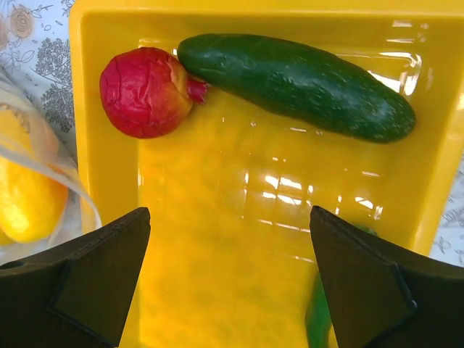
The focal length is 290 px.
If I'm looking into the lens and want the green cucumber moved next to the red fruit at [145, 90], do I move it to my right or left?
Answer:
Right
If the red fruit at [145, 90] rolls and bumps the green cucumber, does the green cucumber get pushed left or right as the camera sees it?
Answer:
Right
